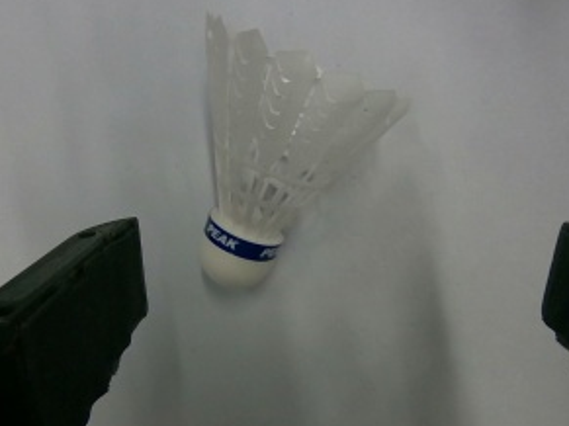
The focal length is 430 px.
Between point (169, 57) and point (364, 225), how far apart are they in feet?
0.318

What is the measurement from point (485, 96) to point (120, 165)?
0.448ft

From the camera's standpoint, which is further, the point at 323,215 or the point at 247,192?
the point at 323,215

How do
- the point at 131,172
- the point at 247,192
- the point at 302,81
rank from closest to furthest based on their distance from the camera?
1. the point at 302,81
2. the point at 247,192
3. the point at 131,172

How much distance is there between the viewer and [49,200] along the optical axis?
0.550 feet

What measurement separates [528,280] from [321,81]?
102 mm

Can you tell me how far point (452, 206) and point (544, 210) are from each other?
3.1cm

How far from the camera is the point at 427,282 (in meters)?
0.147

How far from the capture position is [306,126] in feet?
0.348

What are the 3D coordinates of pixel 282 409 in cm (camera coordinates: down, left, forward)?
(7.1, 0.1, 15.2)

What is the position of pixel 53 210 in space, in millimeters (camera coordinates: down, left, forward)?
(-1, 89, 167)

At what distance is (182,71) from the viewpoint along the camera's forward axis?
16.3cm

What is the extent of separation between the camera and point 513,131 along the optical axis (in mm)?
145

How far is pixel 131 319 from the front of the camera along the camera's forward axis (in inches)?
3.50

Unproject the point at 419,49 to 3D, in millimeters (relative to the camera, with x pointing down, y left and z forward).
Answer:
(-59, -49, 151)

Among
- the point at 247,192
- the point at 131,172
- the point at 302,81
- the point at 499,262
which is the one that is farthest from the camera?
the point at 131,172

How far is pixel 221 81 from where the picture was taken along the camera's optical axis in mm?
113

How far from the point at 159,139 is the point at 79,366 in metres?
0.106

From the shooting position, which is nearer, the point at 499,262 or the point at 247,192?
the point at 247,192

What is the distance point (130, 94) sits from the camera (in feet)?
0.542

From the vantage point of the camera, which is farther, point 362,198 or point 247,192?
point 362,198

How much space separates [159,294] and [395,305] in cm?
8.7

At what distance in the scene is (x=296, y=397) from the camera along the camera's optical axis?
0.151 metres
